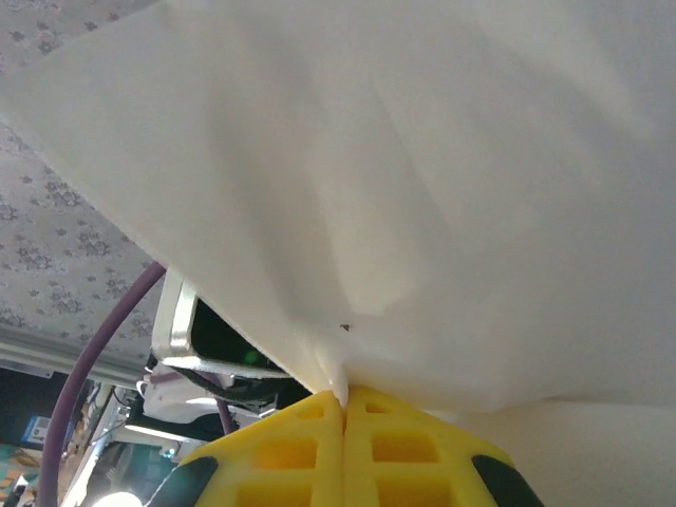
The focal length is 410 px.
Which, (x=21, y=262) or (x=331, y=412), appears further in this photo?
(x=21, y=262)

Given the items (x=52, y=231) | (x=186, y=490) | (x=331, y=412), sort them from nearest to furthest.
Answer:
(x=186, y=490) < (x=331, y=412) < (x=52, y=231)

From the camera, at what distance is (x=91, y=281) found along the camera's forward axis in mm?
642

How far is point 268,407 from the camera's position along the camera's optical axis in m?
0.275

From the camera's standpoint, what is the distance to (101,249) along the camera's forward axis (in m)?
0.618

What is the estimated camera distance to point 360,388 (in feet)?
0.307

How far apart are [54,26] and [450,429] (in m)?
0.670

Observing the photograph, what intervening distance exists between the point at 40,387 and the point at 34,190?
0.402 metres

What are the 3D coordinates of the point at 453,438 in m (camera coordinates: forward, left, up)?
(0.068, -0.019, -0.031)

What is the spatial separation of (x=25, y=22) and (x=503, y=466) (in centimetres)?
69.5

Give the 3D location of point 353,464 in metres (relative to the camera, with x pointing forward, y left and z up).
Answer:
(0.061, -0.002, -0.031)

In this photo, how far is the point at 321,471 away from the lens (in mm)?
59

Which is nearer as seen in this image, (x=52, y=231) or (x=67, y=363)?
(x=52, y=231)

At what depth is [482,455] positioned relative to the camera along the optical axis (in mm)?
63

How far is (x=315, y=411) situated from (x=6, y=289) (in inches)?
29.73

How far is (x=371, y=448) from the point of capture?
67mm

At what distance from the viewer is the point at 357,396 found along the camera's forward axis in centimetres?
8.5

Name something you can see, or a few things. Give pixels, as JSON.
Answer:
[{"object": "white paper", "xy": [444, 158]}]
